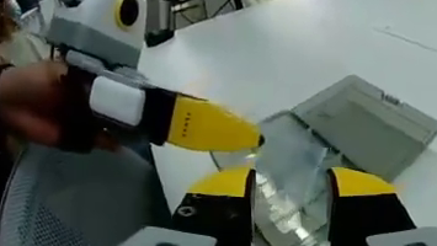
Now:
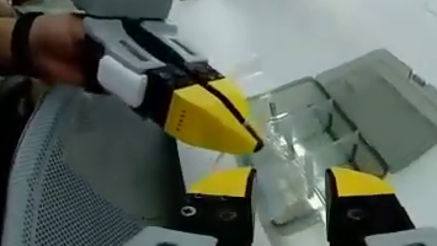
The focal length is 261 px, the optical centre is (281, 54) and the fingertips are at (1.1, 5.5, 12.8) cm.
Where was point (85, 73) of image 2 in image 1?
[61, 126]
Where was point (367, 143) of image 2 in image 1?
[351, 162]
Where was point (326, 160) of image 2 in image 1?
[313, 186]
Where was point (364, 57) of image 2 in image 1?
[336, 85]
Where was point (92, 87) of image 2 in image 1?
[70, 141]
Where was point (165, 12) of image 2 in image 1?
[136, 60]
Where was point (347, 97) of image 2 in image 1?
[325, 125]
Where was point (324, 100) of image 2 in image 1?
[302, 130]
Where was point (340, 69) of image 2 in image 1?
[314, 99]
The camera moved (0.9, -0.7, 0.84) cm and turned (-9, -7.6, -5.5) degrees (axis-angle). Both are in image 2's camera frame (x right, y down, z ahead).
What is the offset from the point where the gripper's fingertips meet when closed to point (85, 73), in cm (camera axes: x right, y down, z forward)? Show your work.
Match in image 1: (61, 126)
Lens distortion: too large to triangulate
Depth ~ 15.8 cm
Right of the camera ~ -15.0 cm
Down from the camera ~ 1.5 cm
Offset = (right, down, depth) - fingertips = (-15.0, 1.5, 15.8) - (1.1, 5.5, 12.8) = (-16.1, -4.0, 3.0) cm
Is that point where the fingertips would close? no
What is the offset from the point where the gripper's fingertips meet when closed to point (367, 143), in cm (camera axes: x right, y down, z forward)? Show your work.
Match in image 1: (351, 162)
Lens distortion: too large to triangulate
Depth ~ 24.1 cm
Right of the camera ~ 8.7 cm
Down from the camera ~ 9.0 cm
Offset = (right, down, depth) - fingertips = (8.7, 9.0, 24.1) - (1.1, 5.5, 12.8) = (7.6, 3.5, 11.3) cm
Is that point where the fingertips would close? no
